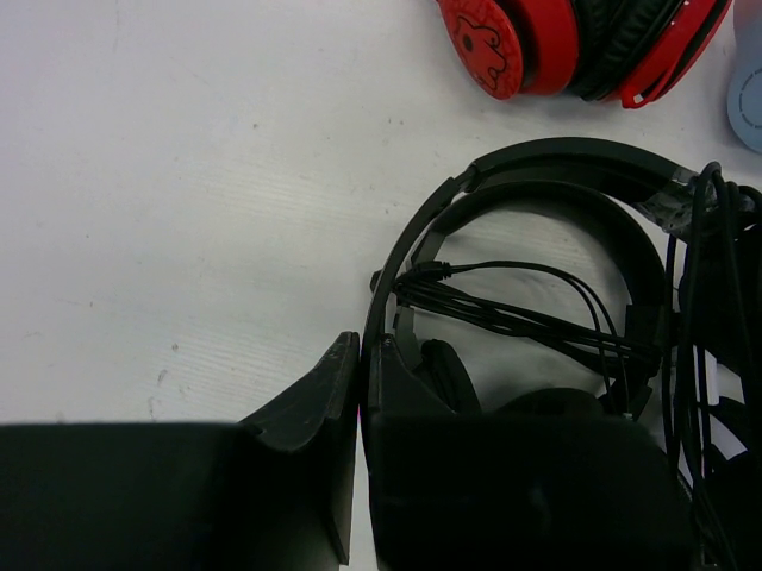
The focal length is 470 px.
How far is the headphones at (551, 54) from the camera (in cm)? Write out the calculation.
True size ≈ 12.5 cm
Endpoints: (458, 54), (700, 54)
Size in pixels = 700 - 458 = 242 px
Depth = focal length × true size / size in pixels = 470 × 12.5 / 242 = 24.3 cm
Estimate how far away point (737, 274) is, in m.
0.127
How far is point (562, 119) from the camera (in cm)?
30.2
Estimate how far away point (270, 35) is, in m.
0.298
